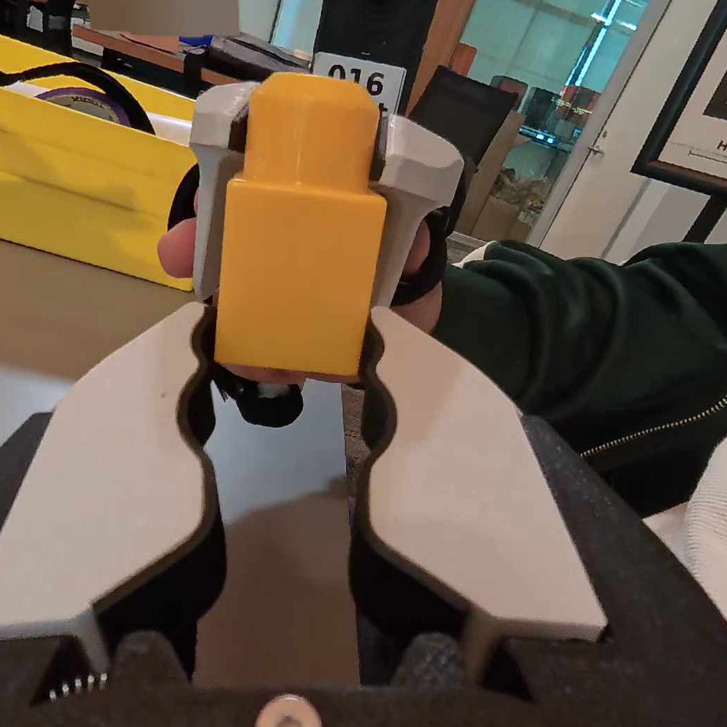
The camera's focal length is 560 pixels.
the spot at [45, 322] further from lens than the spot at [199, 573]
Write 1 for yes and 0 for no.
1
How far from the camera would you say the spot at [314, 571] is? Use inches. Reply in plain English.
In camera coordinates, the spot at [314, 571] has a depth of 8.9 inches.
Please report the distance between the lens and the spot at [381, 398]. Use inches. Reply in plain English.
The z-distance from the camera to the spot at [381, 398] is 3.9 inches.
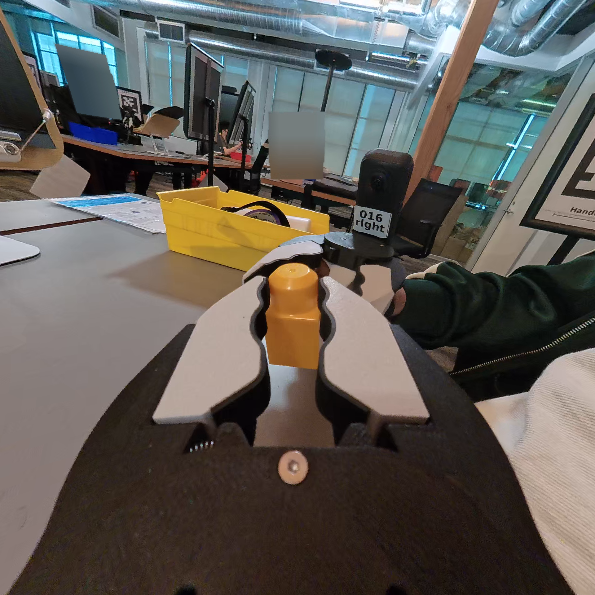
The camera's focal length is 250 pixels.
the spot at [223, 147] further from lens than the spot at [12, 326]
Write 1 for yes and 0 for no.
1
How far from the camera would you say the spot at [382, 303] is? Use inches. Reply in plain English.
In camera coordinates, the spot at [382, 303] has a depth of 6.9 inches.
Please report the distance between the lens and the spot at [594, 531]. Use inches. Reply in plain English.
The z-distance from the camera to the spot at [594, 531] is 5.9 inches.
